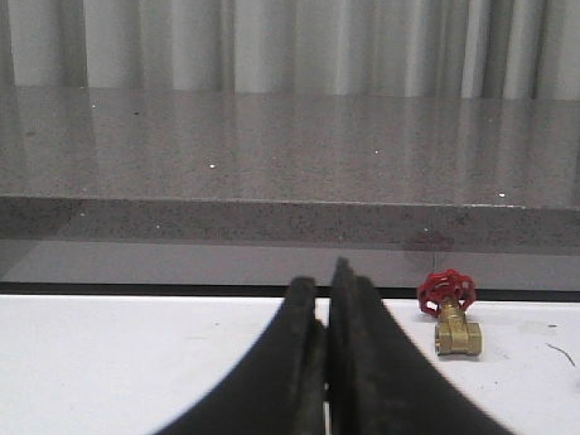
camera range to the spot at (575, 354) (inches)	19
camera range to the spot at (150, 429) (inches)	16
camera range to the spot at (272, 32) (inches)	45
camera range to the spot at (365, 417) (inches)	3
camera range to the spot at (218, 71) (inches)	47
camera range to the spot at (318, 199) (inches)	22
